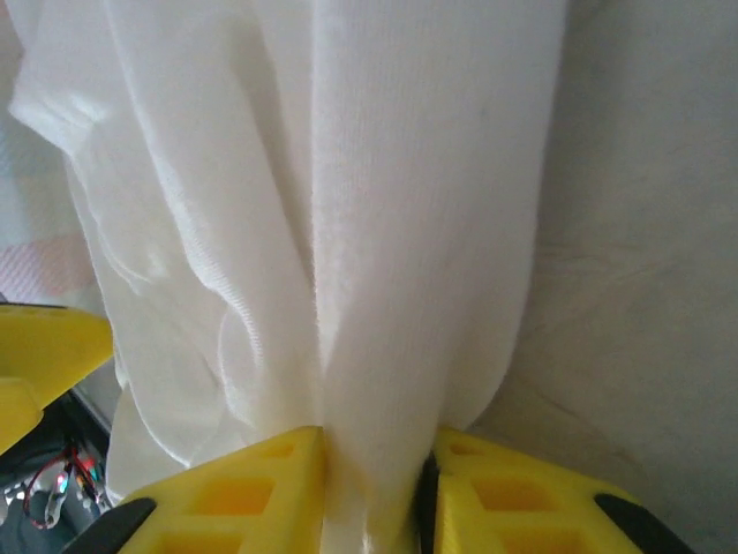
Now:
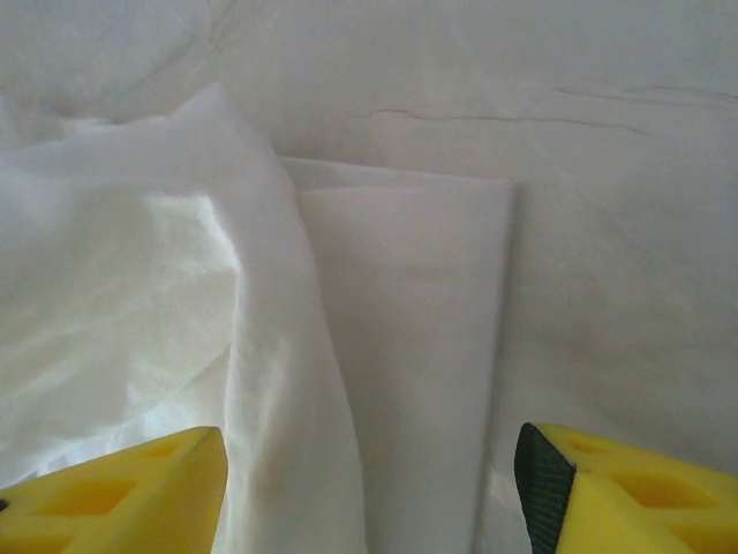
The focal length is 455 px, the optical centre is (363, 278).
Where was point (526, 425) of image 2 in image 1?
on the gripper
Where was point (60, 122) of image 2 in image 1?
out of view
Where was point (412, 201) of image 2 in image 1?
out of view
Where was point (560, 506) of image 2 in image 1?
on the gripper
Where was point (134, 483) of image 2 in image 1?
on the gripper
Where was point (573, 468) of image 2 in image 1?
on the gripper
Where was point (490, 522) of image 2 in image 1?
out of view
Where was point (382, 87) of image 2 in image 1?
out of view
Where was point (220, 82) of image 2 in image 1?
out of view
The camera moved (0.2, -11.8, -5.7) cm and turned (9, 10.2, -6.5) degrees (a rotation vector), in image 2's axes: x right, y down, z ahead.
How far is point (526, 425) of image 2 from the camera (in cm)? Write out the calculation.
Match in image 1: it moves with the camera, so can't triangulate
Depth by eye ≈ 8.8 cm
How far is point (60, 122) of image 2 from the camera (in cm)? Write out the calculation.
Match in image 1: out of view, so can't triangulate
Depth by eye ≈ 21.5 cm
